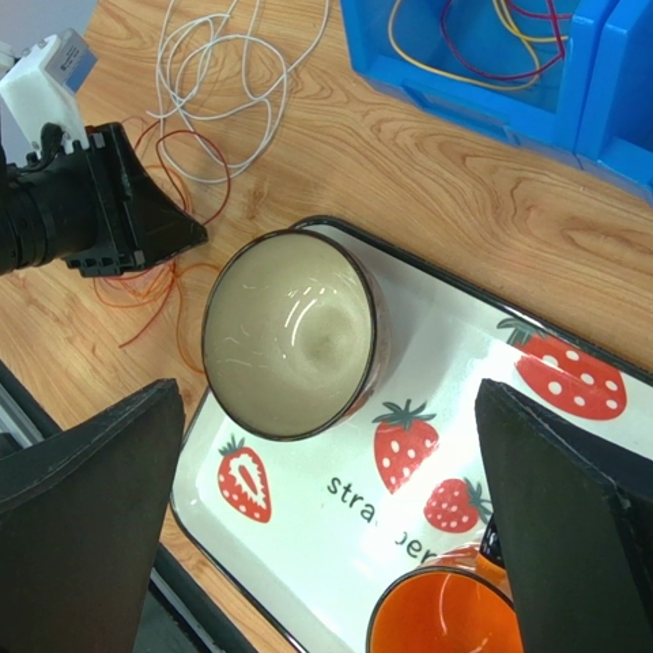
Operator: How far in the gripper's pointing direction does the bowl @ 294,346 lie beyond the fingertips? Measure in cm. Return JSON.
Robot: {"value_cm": 16.9}
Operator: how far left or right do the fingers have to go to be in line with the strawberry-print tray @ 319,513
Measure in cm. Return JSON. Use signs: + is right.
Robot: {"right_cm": -0.7}
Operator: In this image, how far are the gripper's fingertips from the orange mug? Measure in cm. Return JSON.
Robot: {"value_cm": 25.6}
